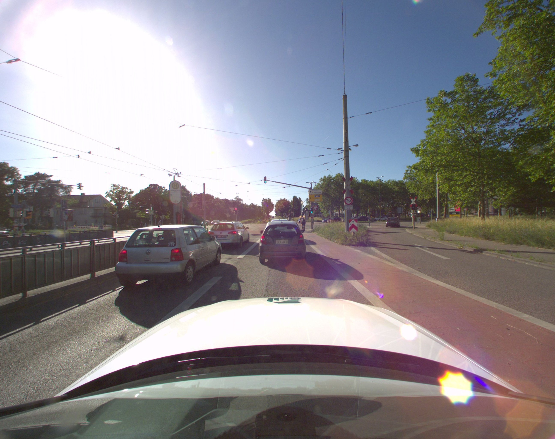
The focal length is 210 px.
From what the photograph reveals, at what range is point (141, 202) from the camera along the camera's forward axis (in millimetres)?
64892

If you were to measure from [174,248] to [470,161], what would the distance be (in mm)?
28260

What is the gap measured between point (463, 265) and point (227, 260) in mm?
8093

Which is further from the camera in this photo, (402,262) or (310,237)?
(310,237)

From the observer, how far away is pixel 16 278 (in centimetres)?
394

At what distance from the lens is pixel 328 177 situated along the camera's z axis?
254 feet

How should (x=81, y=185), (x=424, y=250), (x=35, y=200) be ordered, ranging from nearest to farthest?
(x=424, y=250) < (x=81, y=185) < (x=35, y=200)

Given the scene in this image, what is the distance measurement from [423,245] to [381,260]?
19.5 feet

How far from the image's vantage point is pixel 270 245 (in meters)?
7.00

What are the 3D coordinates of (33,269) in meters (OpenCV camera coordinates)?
(-5.02, 1.03, 4.20)

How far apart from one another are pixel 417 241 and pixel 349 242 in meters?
5.06

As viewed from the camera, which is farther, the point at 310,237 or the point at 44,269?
the point at 310,237

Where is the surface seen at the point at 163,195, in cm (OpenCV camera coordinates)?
(-3556, -687, 6282)

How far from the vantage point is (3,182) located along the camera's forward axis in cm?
5628

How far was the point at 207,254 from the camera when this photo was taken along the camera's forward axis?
604 centimetres

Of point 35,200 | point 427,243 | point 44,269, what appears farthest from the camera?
point 35,200

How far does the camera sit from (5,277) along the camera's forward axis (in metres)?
3.78

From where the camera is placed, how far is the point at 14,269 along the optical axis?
12.8 feet

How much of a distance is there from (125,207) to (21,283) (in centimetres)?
7172

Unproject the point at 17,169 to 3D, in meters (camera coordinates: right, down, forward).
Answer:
(-77.05, -13.88, 60.55)

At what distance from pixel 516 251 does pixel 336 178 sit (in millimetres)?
71199

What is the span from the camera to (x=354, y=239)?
12.2m

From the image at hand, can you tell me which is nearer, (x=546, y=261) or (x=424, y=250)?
(x=546, y=261)
